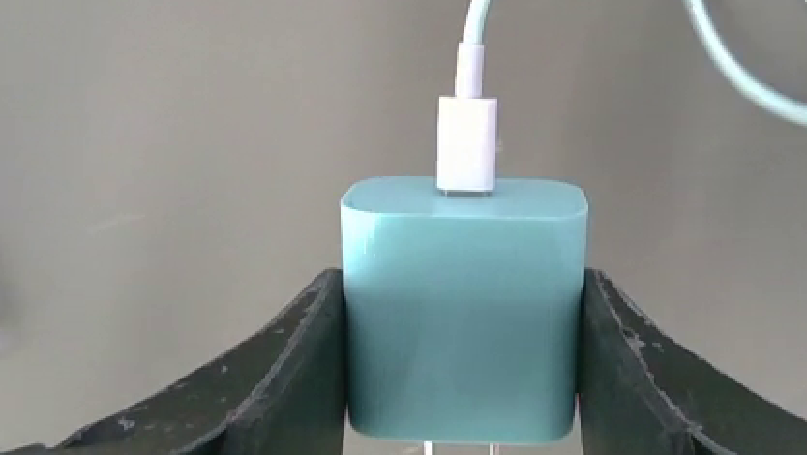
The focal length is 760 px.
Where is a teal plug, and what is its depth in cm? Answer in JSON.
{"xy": [463, 283], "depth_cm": 12.5}
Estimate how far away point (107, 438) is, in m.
0.07
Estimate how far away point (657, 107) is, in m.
0.23
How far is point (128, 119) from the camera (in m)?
0.30
